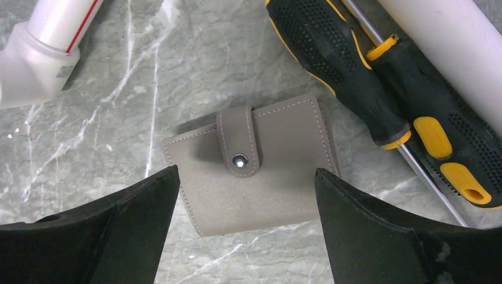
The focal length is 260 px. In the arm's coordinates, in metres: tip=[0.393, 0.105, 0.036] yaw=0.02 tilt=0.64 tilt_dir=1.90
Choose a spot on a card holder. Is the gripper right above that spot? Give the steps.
Card holder: pixel (260, 177)
Where the gripper would land: (249, 167)
Error right in the image ≈ 0.006 m
Error up in the image ≈ -0.009 m
Image right, in the arm's axes = (cos(yaw), sin(yaw)) = (cos(0.02), sin(0.02)) = (1.000, 0.020)
Image up, in the arm's axes = (-sin(yaw), cos(yaw)) = (-0.020, 1.000)
Move = error right * image right + error up * image up = 0.006 * (1.000, 0.020) + (-0.009) * (-0.020, 1.000) = (0.006, -0.009) m
New position = tip + move = (0.393, 0.105) + (0.006, -0.009) = (0.399, 0.096) m
Distance to move = sqrt(0.006^2 + (-0.009)^2) = 0.011 m
Lined up (within 0.02 m)? 0.011 < 0.02, so yes
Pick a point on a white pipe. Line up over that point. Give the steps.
White pipe: pixel (450, 35)
Where the gripper would land: (249, 167)
Error right in the image ≈ 0.093 m
Error up in the image ≈ 0.072 m
Image right, in the arm's axes = (cos(yaw), sin(yaw)) = (cos(0.02), sin(0.02)) = (1.000, 0.020)
Image up, in the arm's axes = (-sin(yaw), cos(yaw)) = (-0.020, 1.000)
Move = error right * image right + error up * image up = 0.093 * (1.000, 0.020) + 0.072 * (-0.020, 1.000) = (0.092, 0.074) m
New position = tip + move = (0.393, 0.105) + (0.092, 0.074) = (0.485, 0.179) m
Distance to move = sqrt(0.092^2 + 0.074^2) = 0.118 m
Lined up before the move (within 0.02 m)? 0.118 >= 0.02, so no
